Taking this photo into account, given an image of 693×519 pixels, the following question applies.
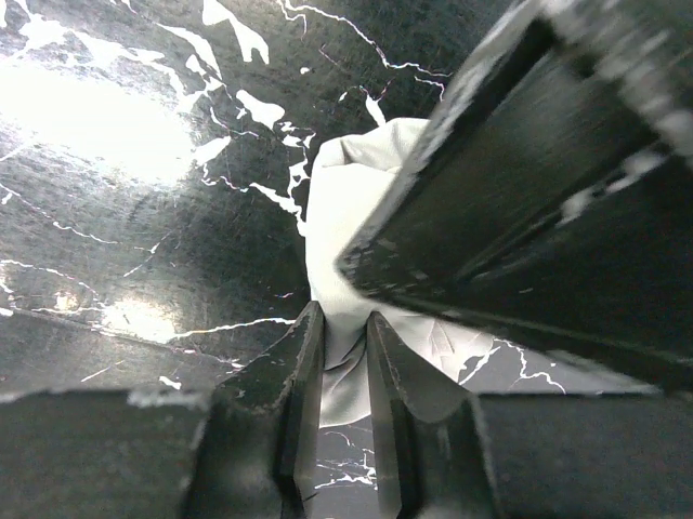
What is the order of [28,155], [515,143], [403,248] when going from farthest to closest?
[28,155] > [403,248] > [515,143]

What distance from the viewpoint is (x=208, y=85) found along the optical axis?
12.3 cm

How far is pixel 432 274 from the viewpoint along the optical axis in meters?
0.090

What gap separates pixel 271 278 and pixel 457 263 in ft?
0.262

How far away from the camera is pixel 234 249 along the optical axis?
0.141 m

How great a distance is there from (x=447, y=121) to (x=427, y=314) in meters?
0.045

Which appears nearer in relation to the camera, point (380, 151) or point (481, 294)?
point (481, 294)

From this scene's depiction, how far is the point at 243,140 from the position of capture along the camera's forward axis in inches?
5.11

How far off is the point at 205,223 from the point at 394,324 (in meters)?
0.072

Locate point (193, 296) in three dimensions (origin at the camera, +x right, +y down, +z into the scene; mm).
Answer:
(-53, 11, 142)

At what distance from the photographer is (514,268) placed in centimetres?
7.7

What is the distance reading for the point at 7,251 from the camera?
0.123 m

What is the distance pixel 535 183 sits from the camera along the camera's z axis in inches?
2.64

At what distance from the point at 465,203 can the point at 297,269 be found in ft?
0.272

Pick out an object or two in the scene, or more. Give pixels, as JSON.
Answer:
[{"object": "underwear", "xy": [352, 227]}]

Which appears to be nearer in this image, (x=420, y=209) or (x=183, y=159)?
(x=420, y=209)

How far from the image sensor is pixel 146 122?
12.2 cm

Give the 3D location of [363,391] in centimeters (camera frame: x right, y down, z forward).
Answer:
(0.5, 4.9, 16.1)
